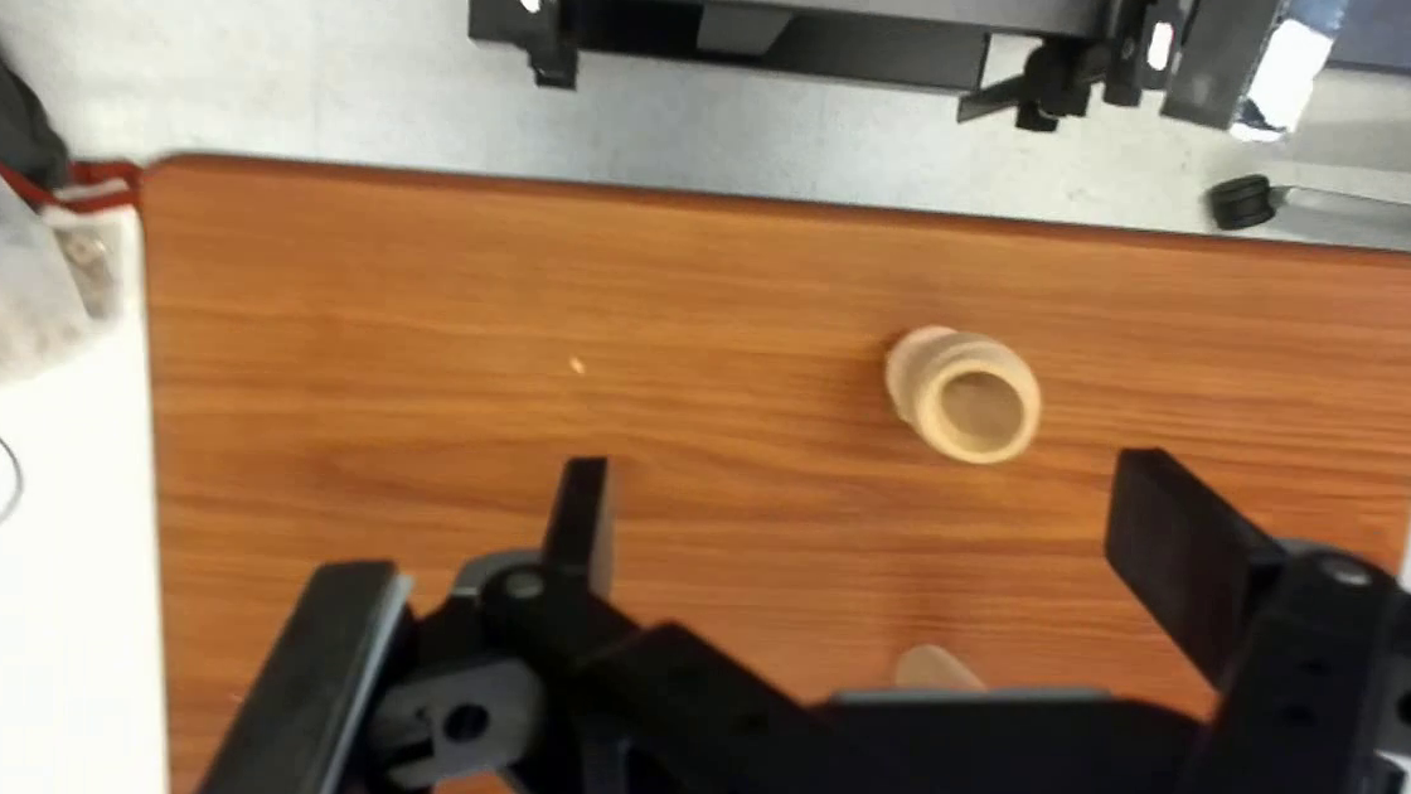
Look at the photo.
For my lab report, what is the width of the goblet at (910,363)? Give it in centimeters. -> Maybe 5.1 centimeters.
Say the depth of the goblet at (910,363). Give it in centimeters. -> It's roughly 39.8 centimeters from the lens.
